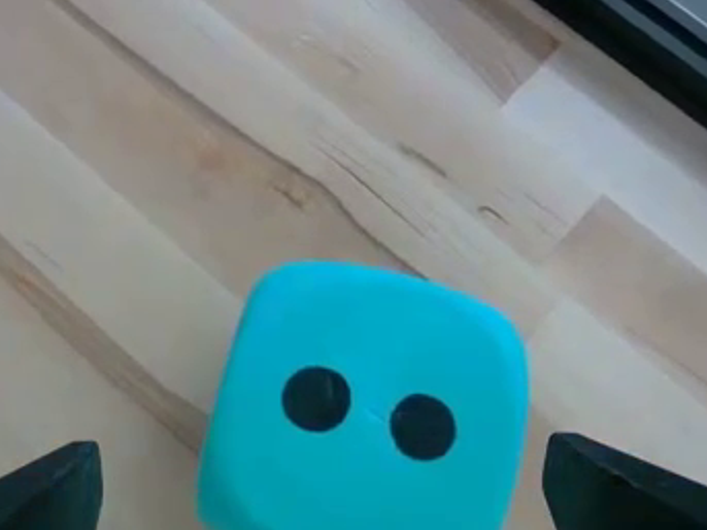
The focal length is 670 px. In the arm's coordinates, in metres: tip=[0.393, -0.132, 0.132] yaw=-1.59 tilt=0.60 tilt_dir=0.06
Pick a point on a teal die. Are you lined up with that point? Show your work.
Teal die: pixel (361, 429)
Where the gripper would land if it went straight down: (331, 492)
Offset right in the picture ≈ 0.008 m
Offset up in the picture ≈ 0.016 m
Picture right, in the arm's axes = (cos(yaw), sin(yaw)) = (cos(-1.59), sin(-1.59)) = (-0.019, -1.000)
Picture up, in the arm's axes = (-sin(yaw), cos(yaw)) = (1.000, -0.019)
Move = offset right × picture right + offset up × picture up = 0.008 × (-0.019, -1.000) + 0.016 × (1.000, -0.019) = (0.016, -0.008) m
New position = tip + move = (0.393, -0.132) + (0.016, -0.008) = (0.409, -0.140) m
Length of the move = √(0.016² + (-0.008)²) = 0.018 m
Lined up (within 0.02 m)? 0.018 < 0.02, so yes
